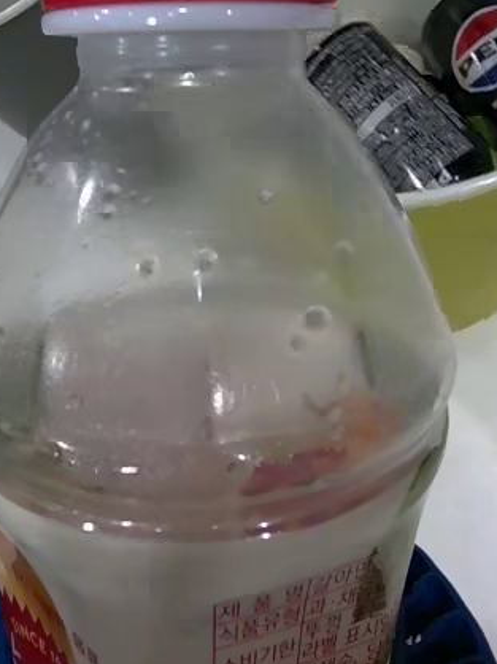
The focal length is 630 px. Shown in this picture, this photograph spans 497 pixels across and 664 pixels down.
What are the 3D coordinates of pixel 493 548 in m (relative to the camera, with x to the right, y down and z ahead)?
(0.147, 0.131, 0.383)

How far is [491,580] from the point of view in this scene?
37.7 centimetres

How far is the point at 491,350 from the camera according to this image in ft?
1.39

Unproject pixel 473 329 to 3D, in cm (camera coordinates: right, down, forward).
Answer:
(15.0, -0.1, 43.0)

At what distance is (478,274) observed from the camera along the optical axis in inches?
13.45

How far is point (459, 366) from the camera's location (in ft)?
1.40

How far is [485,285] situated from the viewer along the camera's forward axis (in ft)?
1.19

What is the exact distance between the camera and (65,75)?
0.41m

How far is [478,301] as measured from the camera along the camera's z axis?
1.269 feet

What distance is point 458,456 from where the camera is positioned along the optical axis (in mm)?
406

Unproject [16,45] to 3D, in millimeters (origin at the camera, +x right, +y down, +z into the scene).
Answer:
(-141, -175, 371)

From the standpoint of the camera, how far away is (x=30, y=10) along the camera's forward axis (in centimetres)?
35.3
